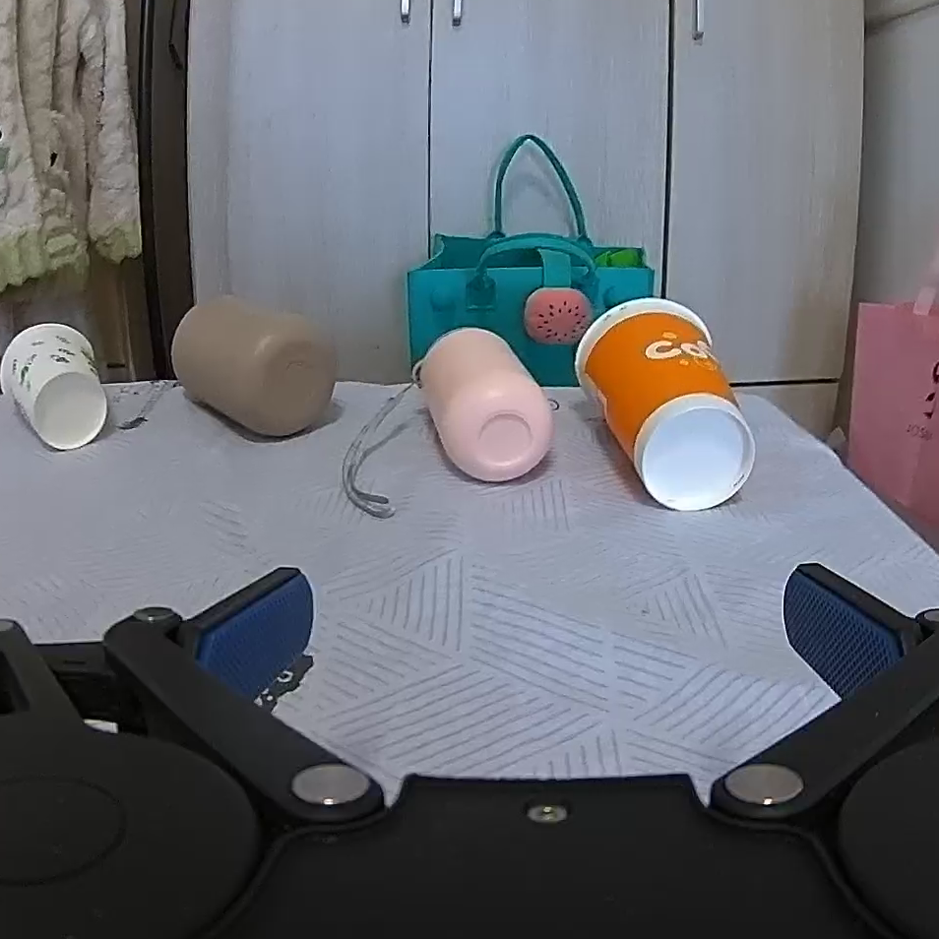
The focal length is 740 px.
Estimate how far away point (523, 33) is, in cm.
94.4
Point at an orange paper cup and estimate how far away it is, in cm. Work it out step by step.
Location: (653, 371)
Edge pixels: (615, 438), (723, 371)
Size in pixels = √((723 - 615)² + (438 - 371)²) = 127 px
Actual size ≈ 6.7 cm
Distance from the camera = focal length × actual size / size in pixels = 740 × 6.7 / 127 = 39.0 cm
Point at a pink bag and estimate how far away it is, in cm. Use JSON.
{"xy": [937, 438], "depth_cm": 83.0}
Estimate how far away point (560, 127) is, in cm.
99.8
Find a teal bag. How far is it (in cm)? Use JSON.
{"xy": [483, 282], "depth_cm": 84.6}
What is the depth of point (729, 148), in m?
1.052
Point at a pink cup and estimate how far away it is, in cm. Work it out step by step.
Location: (488, 406)
Edge pixels: (435, 423), (537, 384)
Size in pixels = √((537 - 435)² + (423 - 384)²) = 109 px
Actual size ≈ 5.6 cm
Distance from the camera = focal length × actual size / size in pixels = 740 × 5.6 / 109 = 38.0 cm
